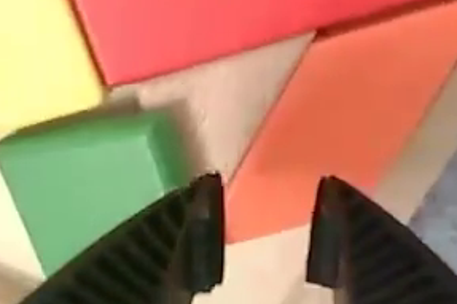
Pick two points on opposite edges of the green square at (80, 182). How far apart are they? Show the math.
Physical span ≈ 3.6 cm
Endpoints: (16, 210), (181, 139)
Apparent span = sqrt((181 - 16)^2 + (210 - 139)^2) = 180 px
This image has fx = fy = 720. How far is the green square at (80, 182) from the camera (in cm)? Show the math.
Distance from the camera = focal length * physical span / apparent span = 720 * 3.6 / 180 = 14.4 cm
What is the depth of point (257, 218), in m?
0.14
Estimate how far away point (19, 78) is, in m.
0.13
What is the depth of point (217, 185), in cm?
12.1
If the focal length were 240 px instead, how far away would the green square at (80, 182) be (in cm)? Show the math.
Distance from the camera = focal length * physical span / apparent span = 240 * 3.6 / 180 = 4.8 cm
